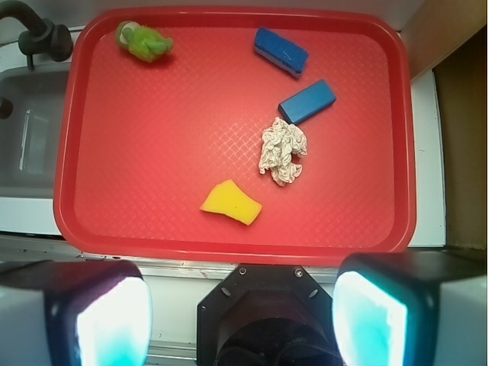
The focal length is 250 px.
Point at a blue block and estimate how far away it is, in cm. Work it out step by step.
Pixel: (306, 101)
Endpoints: (283, 117), (331, 88)
Span in pixels = √((331 - 283)² + (117 - 88)²) = 56 px
Actual span ≈ 6.7 cm
Depth = focal length × actual span / span in pixels = 250 × 6.7 / 56 = 29.9 cm
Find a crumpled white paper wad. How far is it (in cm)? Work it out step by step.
Pixel: (282, 149)
Endpoints: (270, 173), (295, 126)
Span in pixels = √((295 - 270)² + (173 - 126)²) = 53 px
Actual span ≈ 5.7 cm
Depth = focal length × actual span / span in pixels = 250 × 5.7 / 53 = 26.9 cm
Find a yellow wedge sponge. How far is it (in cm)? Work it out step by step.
Pixel: (230, 201)
Endpoints: (211, 191), (254, 220)
Span in pixels = √((254 - 211)² + (220 - 191)²) = 52 px
Actual span ≈ 5.5 cm
Depth = focal length × actual span / span in pixels = 250 × 5.5 / 52 = 26.4 cm
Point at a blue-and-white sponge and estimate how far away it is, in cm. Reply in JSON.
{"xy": [281, 51], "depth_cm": 29.3}
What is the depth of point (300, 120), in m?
0.289
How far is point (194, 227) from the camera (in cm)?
29.0
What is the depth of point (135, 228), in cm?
29.2
